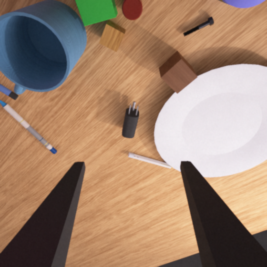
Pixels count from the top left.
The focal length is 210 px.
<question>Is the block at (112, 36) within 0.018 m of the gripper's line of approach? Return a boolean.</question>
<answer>False</answer>
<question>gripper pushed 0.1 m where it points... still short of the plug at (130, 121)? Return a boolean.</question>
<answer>True</answer>
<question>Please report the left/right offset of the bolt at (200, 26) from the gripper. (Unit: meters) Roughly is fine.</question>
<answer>0.09 to the right</answer>
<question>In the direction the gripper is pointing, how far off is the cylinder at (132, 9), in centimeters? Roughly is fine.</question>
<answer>20</answer>
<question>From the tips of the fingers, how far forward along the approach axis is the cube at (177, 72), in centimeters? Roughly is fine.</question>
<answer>20</answer>
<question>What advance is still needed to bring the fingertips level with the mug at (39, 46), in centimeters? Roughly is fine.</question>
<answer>24</answer>
